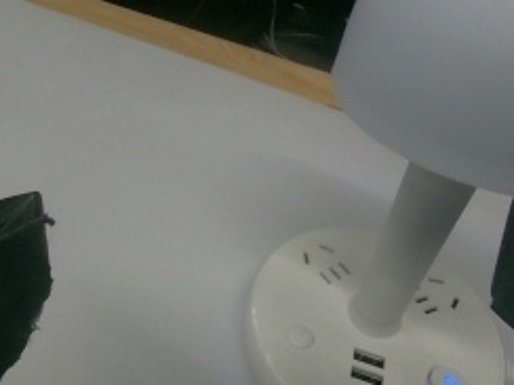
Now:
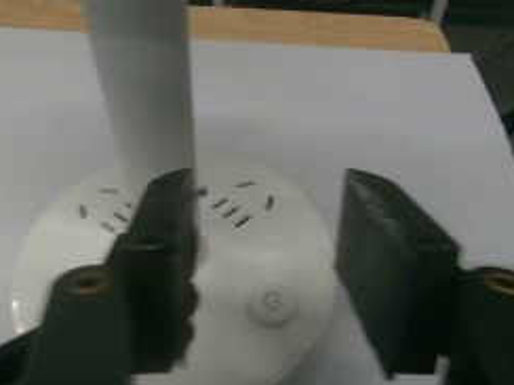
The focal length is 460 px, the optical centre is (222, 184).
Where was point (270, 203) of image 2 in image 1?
[455, 303]
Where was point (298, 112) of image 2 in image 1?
[477, 225]
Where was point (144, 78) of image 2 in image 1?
[437, 209]
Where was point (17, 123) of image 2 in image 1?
[242, 161]
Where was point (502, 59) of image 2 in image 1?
out of view
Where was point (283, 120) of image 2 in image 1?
[462, 228]
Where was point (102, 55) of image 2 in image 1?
[415, 186]
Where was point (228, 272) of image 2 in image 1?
[415, 347]
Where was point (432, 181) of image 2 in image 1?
out of view
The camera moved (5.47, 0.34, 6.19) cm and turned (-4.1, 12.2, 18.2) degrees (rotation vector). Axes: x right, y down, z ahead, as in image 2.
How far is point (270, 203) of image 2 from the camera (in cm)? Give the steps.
Match in image 1: (455, 303)
Lens distortion: small
Corrected for the turn = (455, 303) rotated by (4.1, -12.2, -18.2) degrees = (360, 204)
Parallax in x = 360 - 270 = 90 px
Pixels from centre = 360 - 222 = 138 px
Depth = (focal length * move right - pixels from centre * move ahead) / parallax = (460 * 5.47 - 138 * 6.19) / 90 = (2516.2 - 854.22) / 90 = 1661.98 / 90 = 18.5 cm
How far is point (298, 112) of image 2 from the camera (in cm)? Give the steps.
Match in image 1: (477, 225)
Lens distortion: small
Corrected for the turn = (477, 225) rotated by (4.1, -12.2, -18.2) degrees = (358, 130)
Parallax in x = 358 - 298 = 60 px
Pixels from centre = 358 - 222 = 136 px
Depth = (focal length * move right - pixels from centre * move ahead) / parallax = (460 * 5.47 - 136 * 6.19) / 60 = (2516.2 - 841.84) / 60 = 1674.36 / 60 = 27.9 cm
